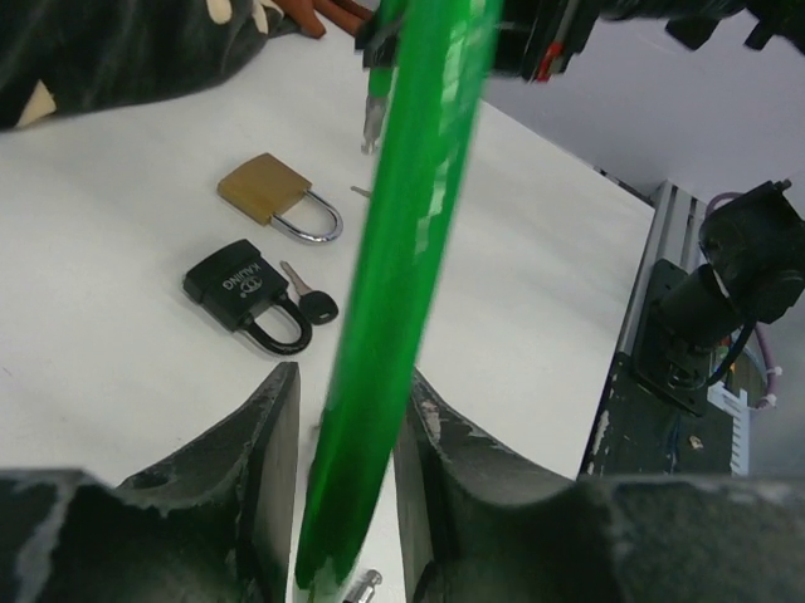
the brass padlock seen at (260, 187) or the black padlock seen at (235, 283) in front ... The black padlock.
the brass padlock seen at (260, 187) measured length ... 10 cm.
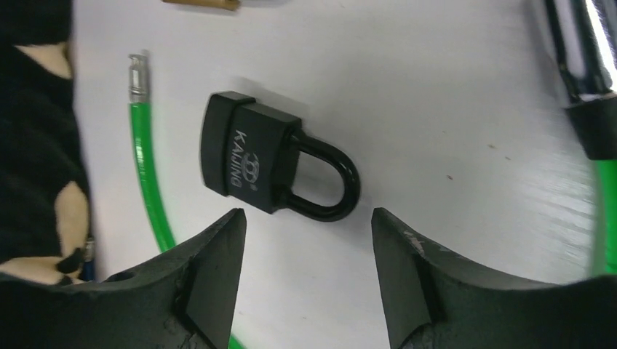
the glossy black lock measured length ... 9 cm.
